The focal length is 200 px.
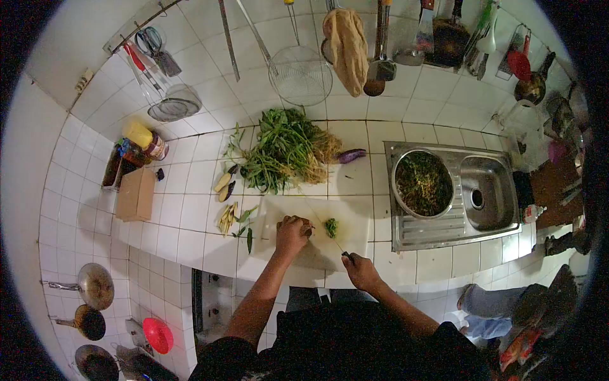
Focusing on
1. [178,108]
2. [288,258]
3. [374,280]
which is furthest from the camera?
[178,108]

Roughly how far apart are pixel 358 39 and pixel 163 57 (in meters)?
0.570

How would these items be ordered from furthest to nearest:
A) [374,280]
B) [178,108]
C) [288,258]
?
1. [178,108]
2. [288,258]
3. [374,280]

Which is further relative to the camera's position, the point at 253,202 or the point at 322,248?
the point at 253,202

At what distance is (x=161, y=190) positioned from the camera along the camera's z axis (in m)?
0.798

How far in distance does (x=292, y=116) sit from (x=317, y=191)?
0.286m

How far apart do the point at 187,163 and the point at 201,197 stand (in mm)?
200

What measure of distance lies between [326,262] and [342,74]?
20.77 inches

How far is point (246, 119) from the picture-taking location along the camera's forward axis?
743 mm

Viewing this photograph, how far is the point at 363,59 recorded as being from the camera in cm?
33.8

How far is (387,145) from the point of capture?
66.9 centimetres

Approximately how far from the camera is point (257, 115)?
28.24 inches

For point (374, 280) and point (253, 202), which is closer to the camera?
point (374, 280)

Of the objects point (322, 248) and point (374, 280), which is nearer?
point (374, 280)

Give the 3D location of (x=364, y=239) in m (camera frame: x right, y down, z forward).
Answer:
(0.207, 0.162, 0.586)

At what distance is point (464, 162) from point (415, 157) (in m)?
0.277

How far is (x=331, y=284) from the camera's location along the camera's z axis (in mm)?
566

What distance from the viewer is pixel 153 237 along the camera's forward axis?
0.736 metres

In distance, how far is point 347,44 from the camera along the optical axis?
317mm

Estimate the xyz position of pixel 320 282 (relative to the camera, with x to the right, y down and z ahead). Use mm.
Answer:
(68, 300, 571)

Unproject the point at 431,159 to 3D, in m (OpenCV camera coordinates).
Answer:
(0.458, -0.097, 0.559)

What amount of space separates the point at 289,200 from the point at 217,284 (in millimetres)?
1044

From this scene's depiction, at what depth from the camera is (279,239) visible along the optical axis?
1.787ft
